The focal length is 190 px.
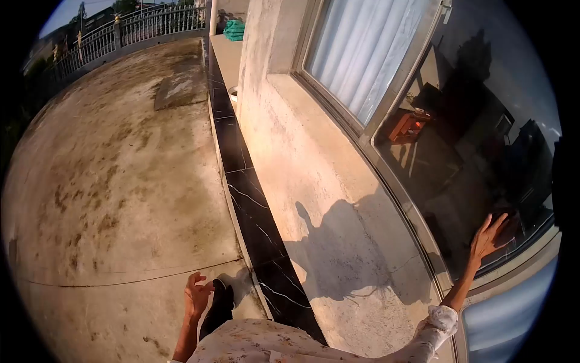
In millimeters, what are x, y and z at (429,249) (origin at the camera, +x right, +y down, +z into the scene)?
(471, 209, 429)

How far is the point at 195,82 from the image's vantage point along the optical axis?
251.1cm

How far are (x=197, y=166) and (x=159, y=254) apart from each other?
0.95 m

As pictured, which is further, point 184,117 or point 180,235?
point 184,117

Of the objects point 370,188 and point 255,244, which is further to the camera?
point 255,244

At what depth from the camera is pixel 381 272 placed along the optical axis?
0.47 metres

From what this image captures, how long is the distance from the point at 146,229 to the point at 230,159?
1.02 m

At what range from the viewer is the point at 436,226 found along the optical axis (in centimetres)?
123.9

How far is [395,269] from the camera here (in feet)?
1.46

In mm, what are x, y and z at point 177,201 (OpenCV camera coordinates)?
(-934, 157, 1485)

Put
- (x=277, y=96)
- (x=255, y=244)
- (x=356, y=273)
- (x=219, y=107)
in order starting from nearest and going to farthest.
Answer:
(x=356, y=273), (x=277, y=96), (x=255, y=244), (x=219, y=107)

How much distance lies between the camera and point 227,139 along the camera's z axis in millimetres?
1874

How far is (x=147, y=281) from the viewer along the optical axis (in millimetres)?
1012

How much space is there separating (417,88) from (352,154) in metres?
2.58

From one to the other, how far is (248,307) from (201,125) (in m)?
2.02

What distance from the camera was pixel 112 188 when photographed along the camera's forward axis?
1.37m

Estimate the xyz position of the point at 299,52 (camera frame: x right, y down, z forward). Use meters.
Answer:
(0.102, -0.763, 0.890)

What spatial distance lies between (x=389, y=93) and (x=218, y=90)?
2.43 m

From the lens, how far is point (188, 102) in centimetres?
231.2

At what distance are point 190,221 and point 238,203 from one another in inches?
17.86

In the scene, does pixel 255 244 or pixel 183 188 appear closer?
pixel 255 244

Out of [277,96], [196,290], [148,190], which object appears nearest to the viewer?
[196,290]

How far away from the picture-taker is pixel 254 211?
1.39m
